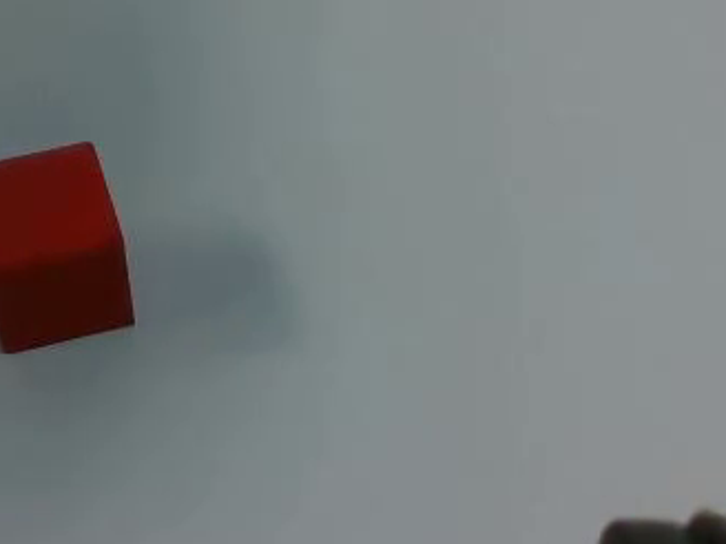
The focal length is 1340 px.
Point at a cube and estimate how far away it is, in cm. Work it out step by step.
Position in the image: (47, 244)
Endpoints: (28, 155), (69, 339)
Size in the image = √((69 − 28)² + (339 − 155)²) = 189 px
Actual size ≈ 6.8 cm
Distance from the camera = focal length × actual size ÷ size in the image = 1340 × 6.8 ÷ 189 = 48.2 cm
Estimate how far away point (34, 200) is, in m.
0.472
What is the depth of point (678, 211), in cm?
51.8
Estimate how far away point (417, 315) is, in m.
0.493
